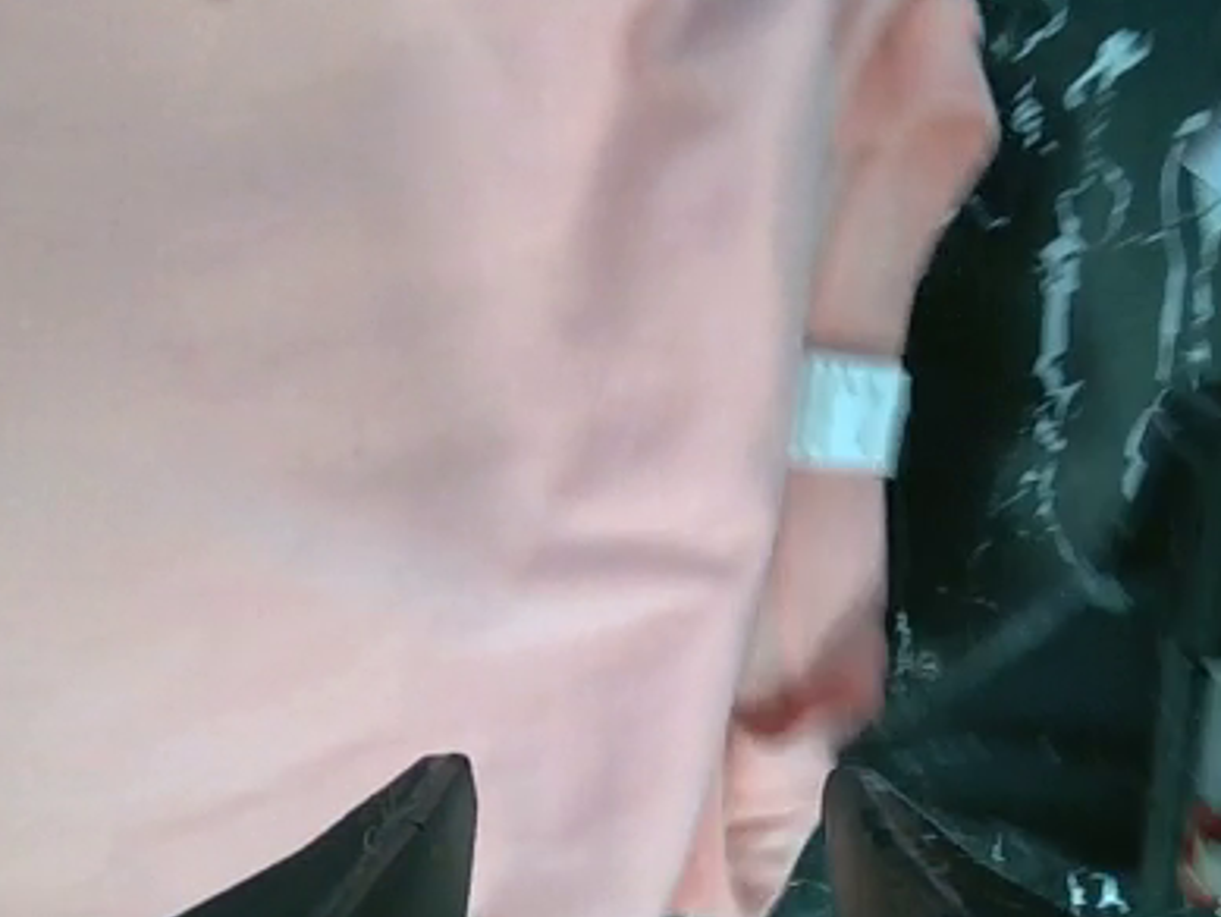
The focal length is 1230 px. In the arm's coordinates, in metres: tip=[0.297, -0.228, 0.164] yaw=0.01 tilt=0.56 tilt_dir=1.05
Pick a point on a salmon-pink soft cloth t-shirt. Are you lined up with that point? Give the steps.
Salmon-pink soft cloth t-shirt: at (277, 287)
Where the gripper would land: (486, 521)
Offset right in the image ≈ -0.037 m
Offset up in the image ≈ 0.046 m
Image right, in the arm's axes = (cos(yaw), sin(yaw)) = (cos(0.01), sin(0.01)) = (1.000, 0.010)
Image up, in the arm's axes = (-sin(yaw), cos(yaw)) = (-0.010, 1.000)
Move = offset right · image right + offset up · image up = -0.037 · (1.000, 0.010) + 0.046 · (-0.010, 1.000) = (-0.037, 0.046) m
Goal = tip + move = (0.297, -0.228) + (-0.037, 0.046) = (0.260, -0.182) m
Length of the move = √((-0.037)² + 0.046²) = 0.059 m
Lined up (within 0.02 m)? 0.059 ≥ 0.02, so no
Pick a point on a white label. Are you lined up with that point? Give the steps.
White label: at (852, 397)
Where the gripper would land: (486, 521)
Offset right in the image ≈ 0.088 m
Offset up in the image ≈ 0.018 m
Image right, in the arm's axes = (cos(yaw), sin(yaw)) = (cos(0.01), sin(0.01)) = (1.000, 0.010)
Image up, in the arm's axes = (-sin(yaw), cos(yaw)) = (-0.010, 1.000)
Move = offset right · image right + offset up · image up = 0.088 · (1.000, 0.010) + 0.018 · (-0.010, 1.000) = (0.088, 0.019) m
Goal = tip + move = (0.297, -0.228) + (0.088, 0.019) = (0.385, -0.209) m
Length of the move = √(0.088² + 0.019²) = 0.090 m
Lined up (within 0.02 m)? 0.090 ≥ 0.02, so no
